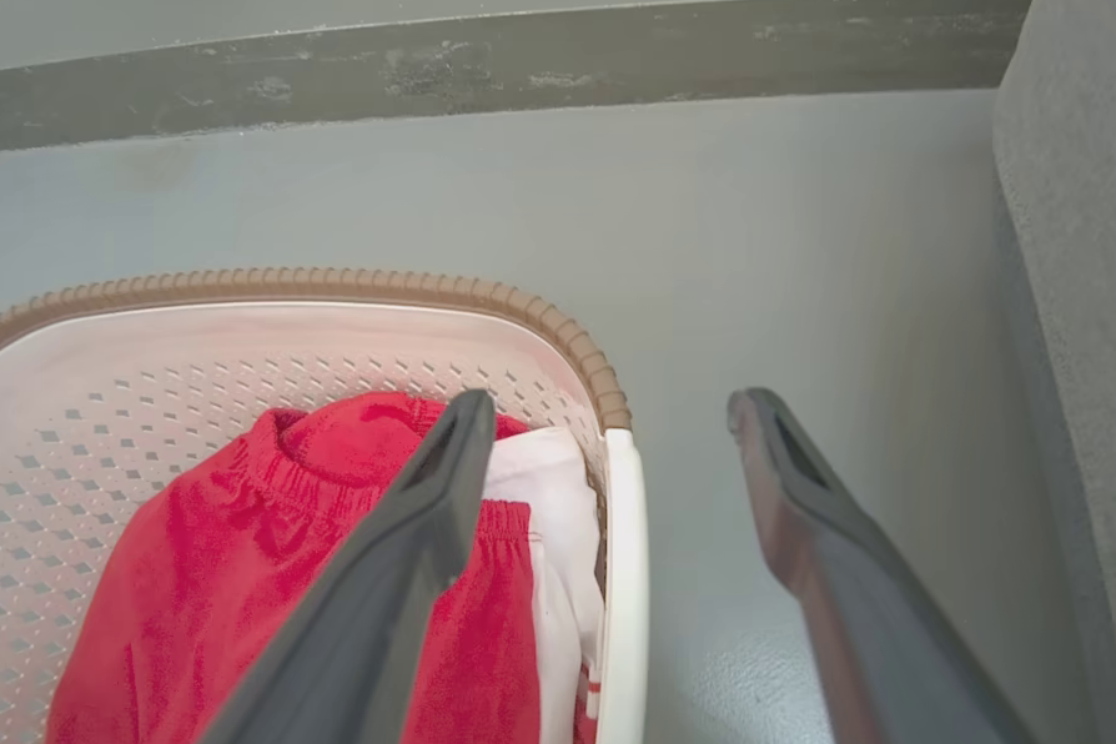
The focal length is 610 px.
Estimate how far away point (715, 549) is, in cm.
29.1
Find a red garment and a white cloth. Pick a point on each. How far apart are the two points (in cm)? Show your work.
Red garment: at (229, 543), depth: about 24.6 cm
White cloth: at (534, 465), depth: about 26.3 cm
Gap across the image: about 12.7 cm
Depth gap = 26.3 - 24.6 = 1.7 cm
Total distance = sqrt(gap across the image^2 + depth gap^2) = sqrt(12.7^2 + 1.7^2) = 12.8 cm
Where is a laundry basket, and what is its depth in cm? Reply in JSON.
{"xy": [119, 375], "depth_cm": 26.4}
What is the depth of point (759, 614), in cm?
27.6
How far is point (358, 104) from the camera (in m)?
0.467
